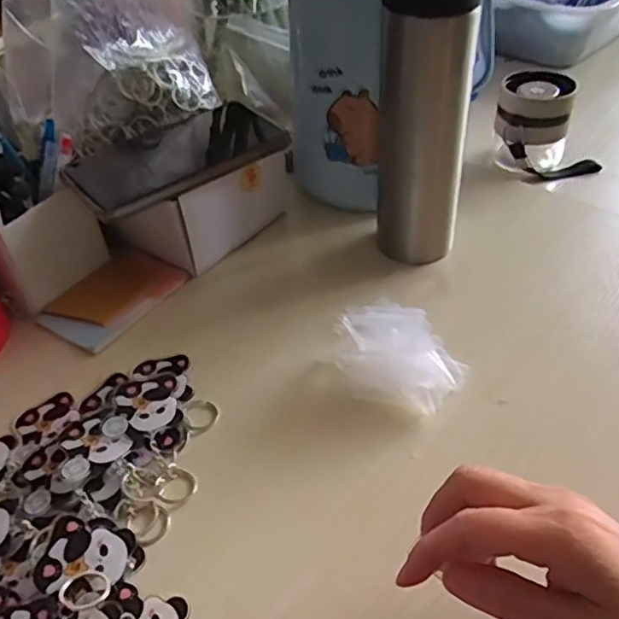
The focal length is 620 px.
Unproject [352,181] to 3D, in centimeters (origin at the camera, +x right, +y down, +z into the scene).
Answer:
(3.7, -11.0, 54.4)

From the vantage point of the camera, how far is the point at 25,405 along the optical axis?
41.9cm

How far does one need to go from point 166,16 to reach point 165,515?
1.396ft

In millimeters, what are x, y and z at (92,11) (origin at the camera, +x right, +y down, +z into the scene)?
(-158, -216, 464)

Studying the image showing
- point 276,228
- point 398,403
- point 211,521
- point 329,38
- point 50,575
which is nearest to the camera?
point 50,575

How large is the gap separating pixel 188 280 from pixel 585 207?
349 mm

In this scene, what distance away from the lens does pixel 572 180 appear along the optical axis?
0.601 m

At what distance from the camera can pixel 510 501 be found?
25.3cm

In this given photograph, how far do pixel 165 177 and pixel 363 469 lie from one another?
37.8 centimetres

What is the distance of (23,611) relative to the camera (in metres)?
0.302

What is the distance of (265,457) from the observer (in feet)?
1.252

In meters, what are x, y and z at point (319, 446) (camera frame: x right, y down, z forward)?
(0.007, 0.087, 0.384)

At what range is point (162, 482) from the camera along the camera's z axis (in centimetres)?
36.5

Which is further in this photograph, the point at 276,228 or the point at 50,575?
the point at 276,228

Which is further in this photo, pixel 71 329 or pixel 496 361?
pixel 71 329

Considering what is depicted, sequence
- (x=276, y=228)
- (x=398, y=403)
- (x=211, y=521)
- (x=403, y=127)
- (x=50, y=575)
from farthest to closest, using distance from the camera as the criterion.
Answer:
(x=276, y=228) > (x=403, y=127) > (x=398, y=403) > (x=211, y=521) > (x=50, y=575)

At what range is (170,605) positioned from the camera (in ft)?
1.004

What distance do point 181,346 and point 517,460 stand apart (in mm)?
244

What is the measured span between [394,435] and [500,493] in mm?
130

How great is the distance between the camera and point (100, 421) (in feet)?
1.276

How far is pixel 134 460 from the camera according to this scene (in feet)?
1.215

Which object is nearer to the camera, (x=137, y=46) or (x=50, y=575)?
(x=50, y=575)

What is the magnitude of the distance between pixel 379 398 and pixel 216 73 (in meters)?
0.383
